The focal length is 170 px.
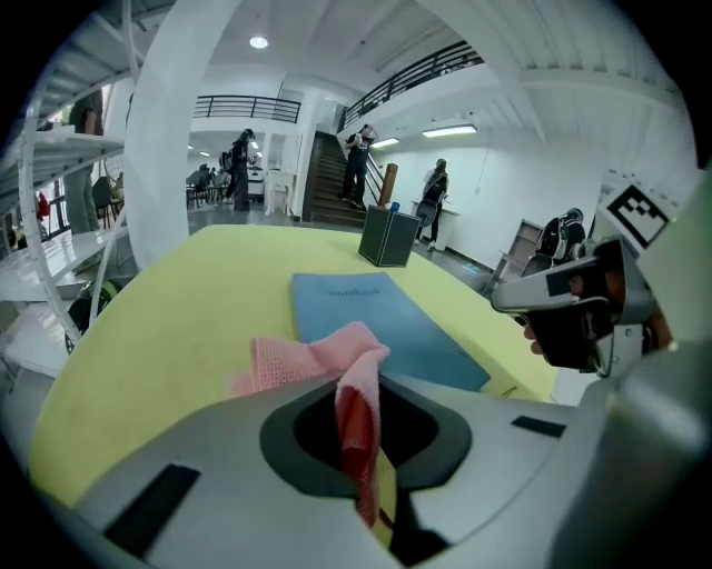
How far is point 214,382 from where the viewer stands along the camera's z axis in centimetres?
8.6

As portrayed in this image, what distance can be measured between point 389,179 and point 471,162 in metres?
1.633

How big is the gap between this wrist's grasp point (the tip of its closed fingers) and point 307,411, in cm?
5.5

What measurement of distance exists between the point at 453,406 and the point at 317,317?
0.439ft

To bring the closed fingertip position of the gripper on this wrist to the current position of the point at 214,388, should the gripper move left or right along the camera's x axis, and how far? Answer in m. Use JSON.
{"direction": "left", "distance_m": 0.107}

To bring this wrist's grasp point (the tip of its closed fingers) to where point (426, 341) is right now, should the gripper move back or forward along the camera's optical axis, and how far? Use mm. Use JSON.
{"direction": "forward", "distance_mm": 51}

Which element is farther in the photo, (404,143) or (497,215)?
(404,143)

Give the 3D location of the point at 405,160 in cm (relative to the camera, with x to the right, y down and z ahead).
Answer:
(121.9, -323.0, 363.7)

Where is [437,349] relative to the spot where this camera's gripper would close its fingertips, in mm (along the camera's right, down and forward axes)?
(72, 10, 43)

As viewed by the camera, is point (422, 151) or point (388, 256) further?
point (422, 151)

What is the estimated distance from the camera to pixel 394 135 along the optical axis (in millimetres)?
3408

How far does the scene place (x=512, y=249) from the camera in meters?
1.974

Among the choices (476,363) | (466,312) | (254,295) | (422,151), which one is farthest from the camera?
(422,151)

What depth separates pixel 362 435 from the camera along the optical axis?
0.074 meters

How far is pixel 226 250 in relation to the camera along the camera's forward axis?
0.270 m

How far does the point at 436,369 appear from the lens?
131 mm

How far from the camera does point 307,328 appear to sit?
0.148 m

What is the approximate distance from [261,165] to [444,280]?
5541mm

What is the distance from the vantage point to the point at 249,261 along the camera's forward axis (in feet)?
0.830

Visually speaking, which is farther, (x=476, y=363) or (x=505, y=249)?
(x=505, y=249)

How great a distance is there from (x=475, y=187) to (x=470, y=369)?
355.2cm

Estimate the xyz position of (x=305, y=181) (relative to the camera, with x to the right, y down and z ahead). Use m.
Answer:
(-0.777, -1.548, 2.191)

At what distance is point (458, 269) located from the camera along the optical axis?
2.217 meters

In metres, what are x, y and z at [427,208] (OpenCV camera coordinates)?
(1.173, -1.311, 2.561)

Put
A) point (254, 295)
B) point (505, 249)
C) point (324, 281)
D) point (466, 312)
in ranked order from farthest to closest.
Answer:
1. point (505, 249)
2. point (466, 312)
3. point (324, 281)
4. point (254, 295)

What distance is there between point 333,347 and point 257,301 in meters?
0.114

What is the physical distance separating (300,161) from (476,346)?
2.900m
